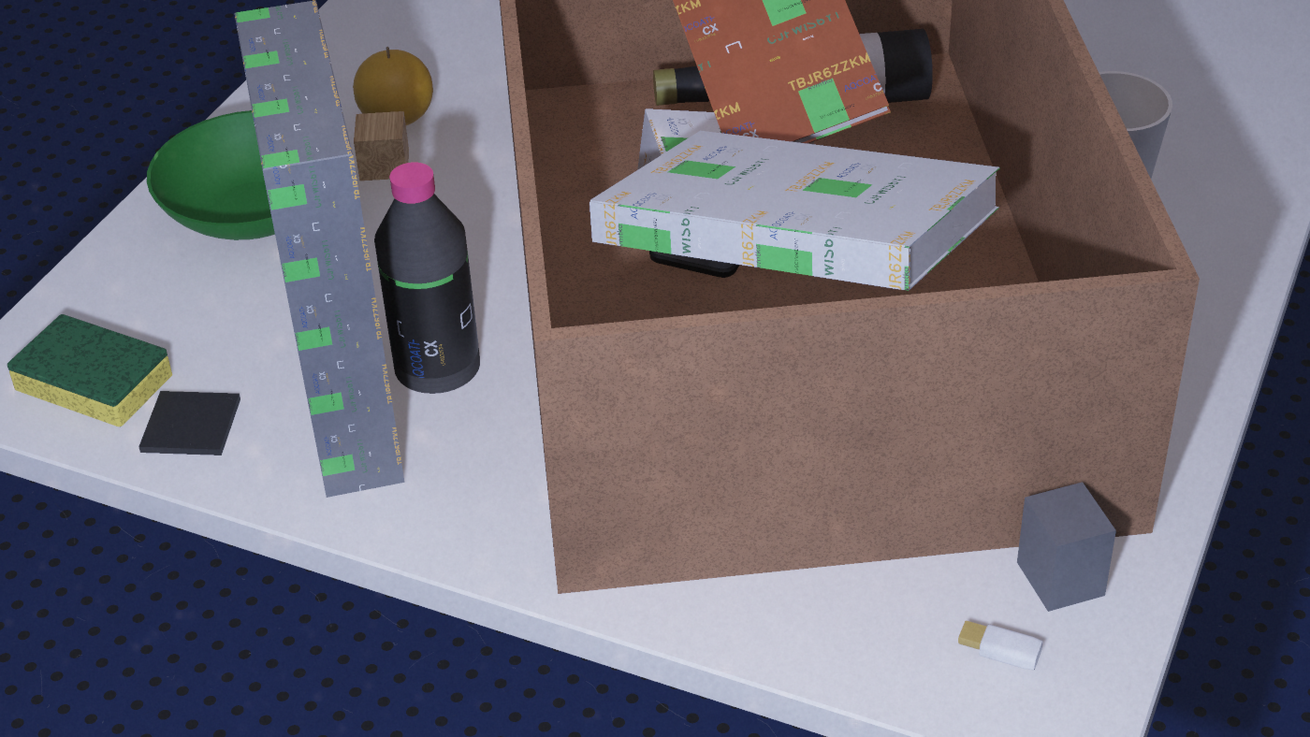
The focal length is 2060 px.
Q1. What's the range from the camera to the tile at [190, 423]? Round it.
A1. 148 cm

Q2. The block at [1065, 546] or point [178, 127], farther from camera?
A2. point [178, 127]

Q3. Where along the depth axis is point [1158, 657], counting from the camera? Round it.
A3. 130 cm

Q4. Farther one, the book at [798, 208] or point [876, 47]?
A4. point [876, 47]

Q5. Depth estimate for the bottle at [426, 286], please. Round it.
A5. 144 cm

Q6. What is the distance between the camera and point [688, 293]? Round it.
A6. 158 cm

